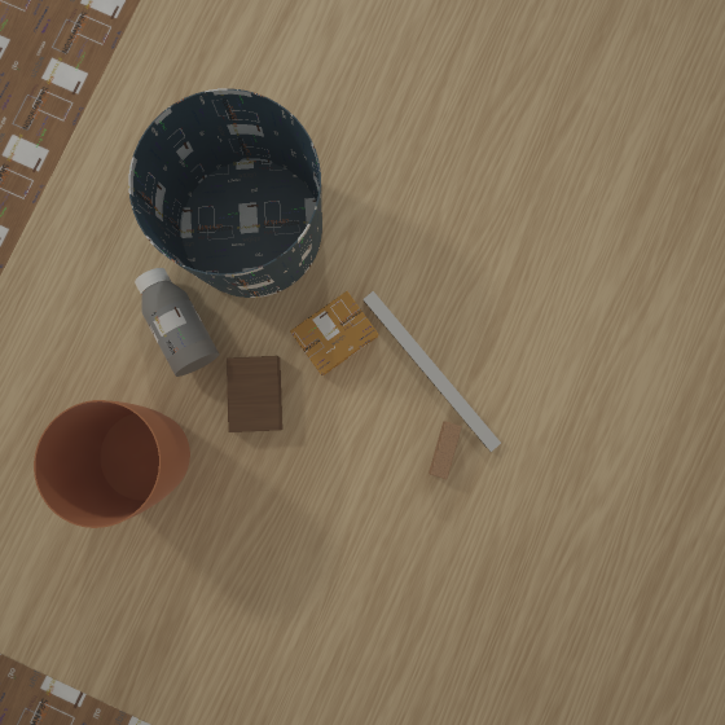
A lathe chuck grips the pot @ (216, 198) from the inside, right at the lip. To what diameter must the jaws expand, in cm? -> 14.8
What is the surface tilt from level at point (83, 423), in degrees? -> 87
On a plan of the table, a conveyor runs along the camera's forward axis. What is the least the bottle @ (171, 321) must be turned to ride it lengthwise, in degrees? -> 31
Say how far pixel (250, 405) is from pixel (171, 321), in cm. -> 10.3
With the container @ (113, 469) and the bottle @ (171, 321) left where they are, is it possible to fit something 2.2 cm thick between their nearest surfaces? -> Yes.
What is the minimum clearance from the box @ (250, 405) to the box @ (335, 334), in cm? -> 2.2
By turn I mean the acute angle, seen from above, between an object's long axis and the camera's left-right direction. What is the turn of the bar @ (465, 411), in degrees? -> 50
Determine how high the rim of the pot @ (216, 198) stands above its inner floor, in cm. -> 12.2
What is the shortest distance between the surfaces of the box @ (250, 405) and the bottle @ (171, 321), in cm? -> 0.8
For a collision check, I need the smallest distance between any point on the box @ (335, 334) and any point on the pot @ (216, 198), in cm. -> 3.8
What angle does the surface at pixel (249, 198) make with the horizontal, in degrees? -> 0
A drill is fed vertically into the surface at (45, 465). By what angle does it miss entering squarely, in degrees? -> 89
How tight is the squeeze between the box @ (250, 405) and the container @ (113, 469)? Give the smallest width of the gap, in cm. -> 4.0
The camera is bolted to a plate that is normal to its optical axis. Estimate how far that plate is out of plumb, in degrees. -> 85
